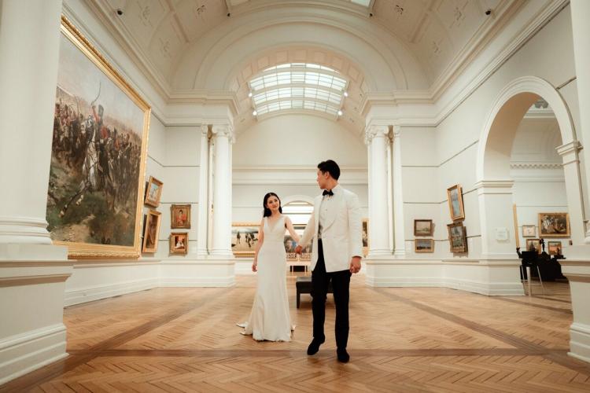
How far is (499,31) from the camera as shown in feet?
31.0

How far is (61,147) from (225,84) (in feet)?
25.5

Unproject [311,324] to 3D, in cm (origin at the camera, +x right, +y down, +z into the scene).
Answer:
(23, 186, 571)

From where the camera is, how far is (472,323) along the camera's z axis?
569 cm

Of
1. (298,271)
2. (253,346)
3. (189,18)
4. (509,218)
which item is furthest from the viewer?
(298,271)

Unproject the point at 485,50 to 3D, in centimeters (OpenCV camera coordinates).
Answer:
(493, -377, 1015)

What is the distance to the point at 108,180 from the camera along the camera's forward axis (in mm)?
8812

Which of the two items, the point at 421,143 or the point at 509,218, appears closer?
the point at 509,218

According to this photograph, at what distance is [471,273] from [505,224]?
165cm

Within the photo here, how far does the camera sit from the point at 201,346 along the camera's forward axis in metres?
4.30

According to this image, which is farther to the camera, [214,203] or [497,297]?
[214,203]

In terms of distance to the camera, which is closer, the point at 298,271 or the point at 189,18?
the point at 189,18

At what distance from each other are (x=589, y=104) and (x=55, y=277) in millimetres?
5355

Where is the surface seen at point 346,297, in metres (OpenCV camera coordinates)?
(0.50, 0.97, 3.78)

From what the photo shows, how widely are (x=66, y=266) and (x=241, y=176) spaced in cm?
1992

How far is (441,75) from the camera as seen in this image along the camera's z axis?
12500mm

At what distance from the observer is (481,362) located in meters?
3.64

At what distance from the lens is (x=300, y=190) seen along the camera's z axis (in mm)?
24078

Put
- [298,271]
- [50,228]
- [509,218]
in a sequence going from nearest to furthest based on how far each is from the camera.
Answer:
[50,228], [509,218], [298,271]

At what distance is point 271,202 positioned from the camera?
4938 millimetres

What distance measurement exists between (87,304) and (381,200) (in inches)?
368

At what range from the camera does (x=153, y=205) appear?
12086 millimetres

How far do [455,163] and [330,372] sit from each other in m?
10.1
